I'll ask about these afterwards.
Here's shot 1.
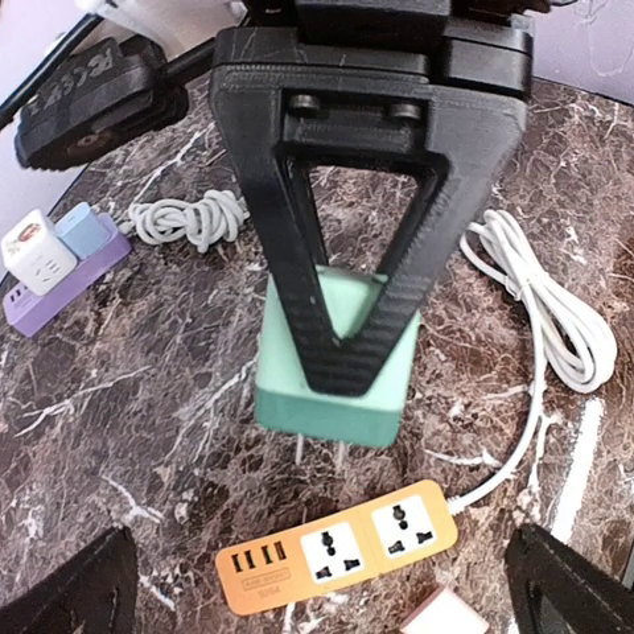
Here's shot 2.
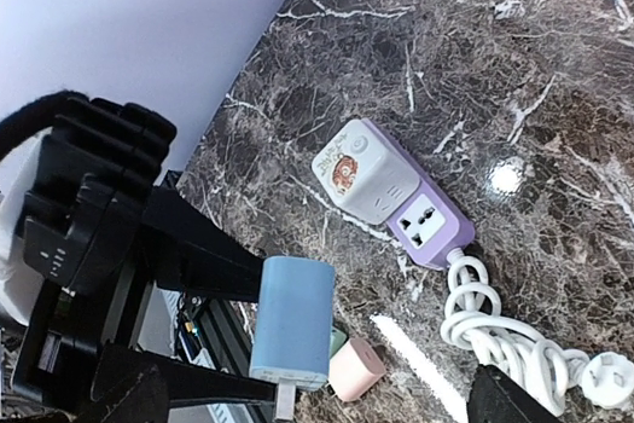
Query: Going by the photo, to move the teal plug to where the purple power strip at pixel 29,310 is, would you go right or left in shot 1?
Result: left
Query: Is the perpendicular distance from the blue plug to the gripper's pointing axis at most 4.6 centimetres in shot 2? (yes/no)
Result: Yes.
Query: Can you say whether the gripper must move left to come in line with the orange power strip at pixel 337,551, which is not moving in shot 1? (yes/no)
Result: No.
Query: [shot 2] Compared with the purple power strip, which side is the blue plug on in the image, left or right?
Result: left
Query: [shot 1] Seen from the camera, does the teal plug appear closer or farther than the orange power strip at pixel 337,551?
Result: closer
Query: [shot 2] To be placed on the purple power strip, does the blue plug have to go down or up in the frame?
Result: up
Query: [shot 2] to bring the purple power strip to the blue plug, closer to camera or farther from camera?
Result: closer
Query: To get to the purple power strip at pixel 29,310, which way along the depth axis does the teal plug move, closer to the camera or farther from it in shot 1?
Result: farther
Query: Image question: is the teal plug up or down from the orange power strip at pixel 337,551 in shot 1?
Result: up
